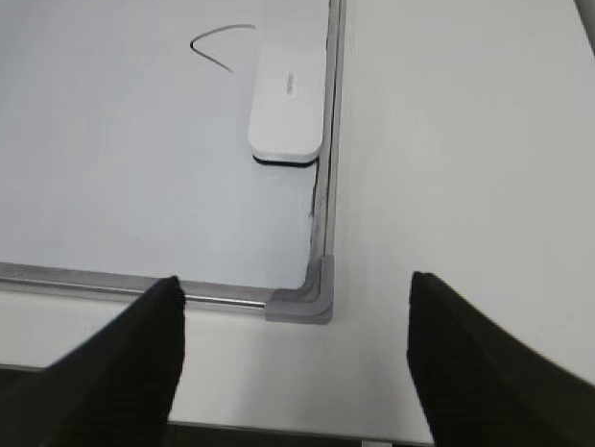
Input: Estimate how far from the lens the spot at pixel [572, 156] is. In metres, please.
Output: 0.417 m
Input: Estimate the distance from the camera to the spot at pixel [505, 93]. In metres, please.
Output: 0.454 m
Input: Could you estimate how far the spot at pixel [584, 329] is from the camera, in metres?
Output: 0.337 m
